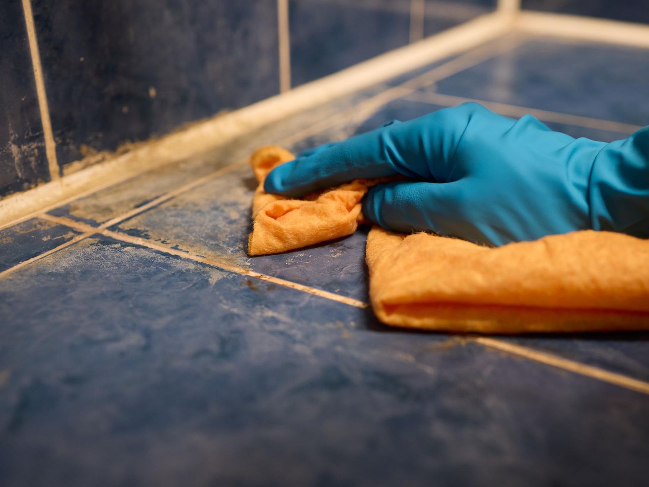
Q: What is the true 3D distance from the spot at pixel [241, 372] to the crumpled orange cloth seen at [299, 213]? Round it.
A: 11 cm
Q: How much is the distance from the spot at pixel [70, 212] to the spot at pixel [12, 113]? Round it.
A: 6 cm
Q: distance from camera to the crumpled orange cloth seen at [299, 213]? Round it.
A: 51 cm
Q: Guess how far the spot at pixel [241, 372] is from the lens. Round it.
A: 43 cm
